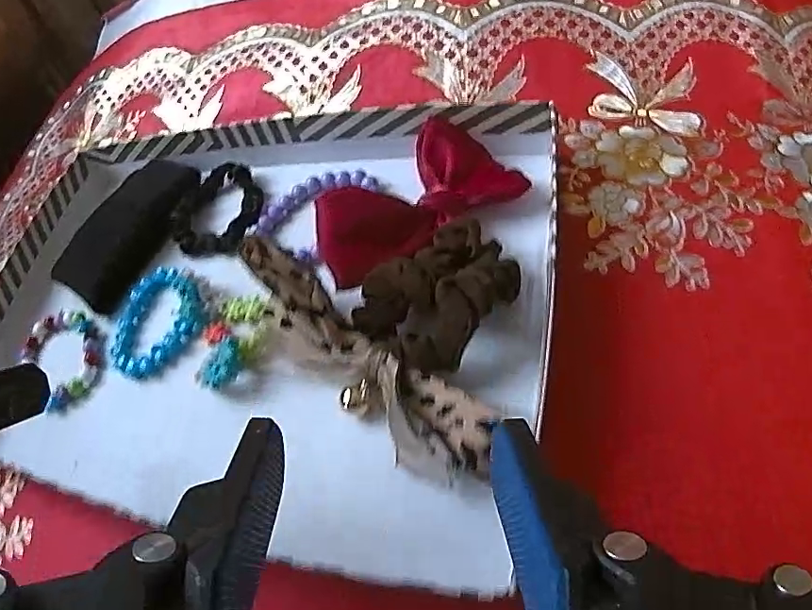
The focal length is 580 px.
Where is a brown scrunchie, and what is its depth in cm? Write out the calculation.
Pixel: (454, 280)
Opposite edges: (393, 343), (482, 238)
Span in pixels = √((482 - 393)² + (343 - 238)²) = 138 px
Real span ≈ 5.8 cm
Distance = focal length · real span / span in pixels = 580 · 5.8 / 138 = 24.4 cm
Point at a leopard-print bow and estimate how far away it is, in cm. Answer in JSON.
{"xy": [438, 426], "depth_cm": 19.2}
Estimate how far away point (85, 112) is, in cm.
46.4
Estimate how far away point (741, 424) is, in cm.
19.1
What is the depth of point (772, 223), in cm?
23.5
